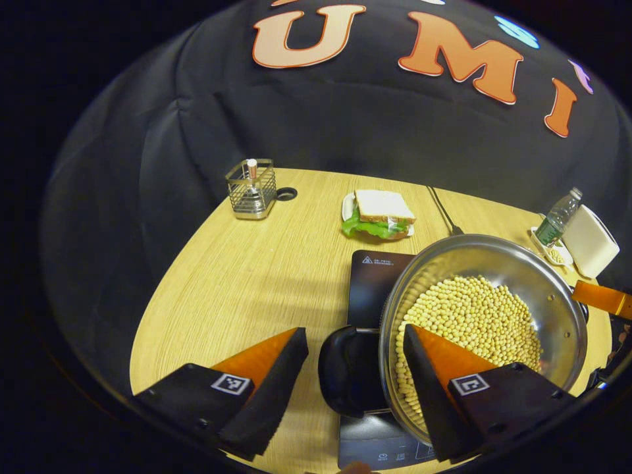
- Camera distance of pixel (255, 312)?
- Around 27.7cm.
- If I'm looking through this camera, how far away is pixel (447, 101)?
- Around 34.0cm.
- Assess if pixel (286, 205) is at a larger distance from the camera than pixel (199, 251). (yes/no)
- Yes.
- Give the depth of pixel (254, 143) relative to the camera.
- Around 56.6cm.
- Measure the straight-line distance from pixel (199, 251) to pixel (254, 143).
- Around 40.4cm.
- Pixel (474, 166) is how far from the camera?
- Around 45.3cm.
